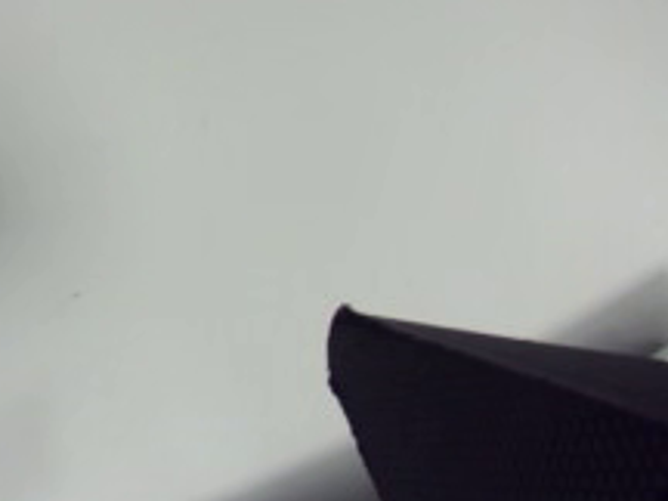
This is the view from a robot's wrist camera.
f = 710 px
Operator: Depth reading at pixel [63, 409]?
A: 201 mm
B: 105 mm
Robot: A
Operator: What's the range from the camera to pixel [641, 184]?
A: 653 mm
B: 1562 mm
C: 422 mm
D: 1010 mm
Robot: C
Operator: Pixel [7, 196] is how far from the camera?
A: 205 mm
B: 445 mm
Robot: A
Operator: If I'm looking through this camera, how far away is pixel [146, 267]?
A: 132 mm
B: 227 mm
Robot: B
